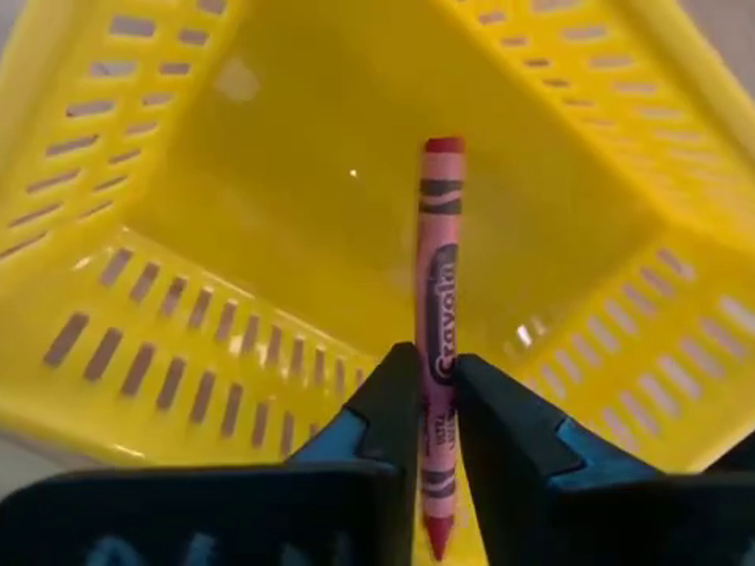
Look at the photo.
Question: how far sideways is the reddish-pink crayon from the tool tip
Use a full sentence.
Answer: The arm's lateral step to align the jaws with the reddish-pink crayon is 0.4 cm left.

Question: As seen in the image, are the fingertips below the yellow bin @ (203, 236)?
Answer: Yes.

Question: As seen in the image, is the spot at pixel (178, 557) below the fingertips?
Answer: Yes.

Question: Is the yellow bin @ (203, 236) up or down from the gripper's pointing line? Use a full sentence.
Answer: For pointing at the yellow bin @ (203, 236), the required vertical shift in the gripper's frame is up.

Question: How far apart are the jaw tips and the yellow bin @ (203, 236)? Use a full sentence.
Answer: The yellow bin lies roughly 7.1 cm from the fingertips.

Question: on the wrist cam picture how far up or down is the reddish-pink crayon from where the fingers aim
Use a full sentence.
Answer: In the end effector frame, the vertical misalignment between the approach axis and the reddish-pink crayon is 1.5 cm up.

